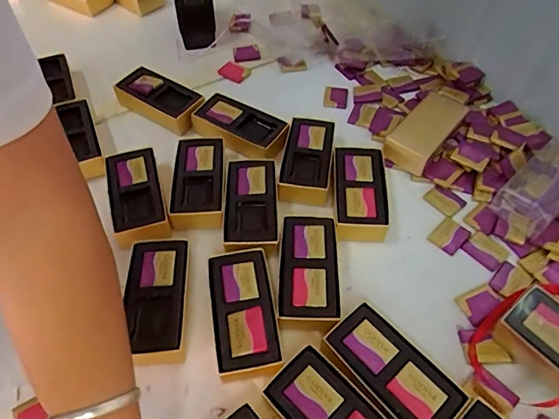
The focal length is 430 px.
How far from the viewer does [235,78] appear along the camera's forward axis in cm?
65.3

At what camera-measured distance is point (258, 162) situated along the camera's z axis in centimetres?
50.6

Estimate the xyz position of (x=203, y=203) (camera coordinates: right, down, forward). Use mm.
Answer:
(-83, -6, 472)

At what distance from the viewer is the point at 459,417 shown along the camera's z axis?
33.9cm

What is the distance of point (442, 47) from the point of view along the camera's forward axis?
657 millimetres

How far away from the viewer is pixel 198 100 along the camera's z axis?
1.868 ft

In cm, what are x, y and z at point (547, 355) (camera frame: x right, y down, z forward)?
(22.4, 12.2, 36.1)

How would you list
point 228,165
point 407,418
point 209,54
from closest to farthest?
point 407,418 < point 228,165 < point 209,54

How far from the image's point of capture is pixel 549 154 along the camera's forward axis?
20.89 inches

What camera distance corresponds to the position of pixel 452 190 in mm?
508

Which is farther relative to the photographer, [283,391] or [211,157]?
[211,157]

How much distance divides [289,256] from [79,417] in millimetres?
229

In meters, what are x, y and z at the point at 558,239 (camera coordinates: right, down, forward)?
(0.295, 0.031, 0.457)

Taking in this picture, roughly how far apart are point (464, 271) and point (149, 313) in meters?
0.315

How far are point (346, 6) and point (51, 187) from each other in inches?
24.58

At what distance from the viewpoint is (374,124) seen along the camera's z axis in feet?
1.972

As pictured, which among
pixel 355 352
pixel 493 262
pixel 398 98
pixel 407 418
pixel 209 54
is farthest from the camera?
pixel 209 54

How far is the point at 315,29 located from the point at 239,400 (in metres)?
0.555

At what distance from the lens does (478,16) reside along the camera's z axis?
0.479m

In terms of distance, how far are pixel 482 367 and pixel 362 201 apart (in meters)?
0.192

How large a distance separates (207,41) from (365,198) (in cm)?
39.8

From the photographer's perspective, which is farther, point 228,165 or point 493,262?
point 228,165

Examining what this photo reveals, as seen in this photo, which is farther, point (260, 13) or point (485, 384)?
point (260, 13)
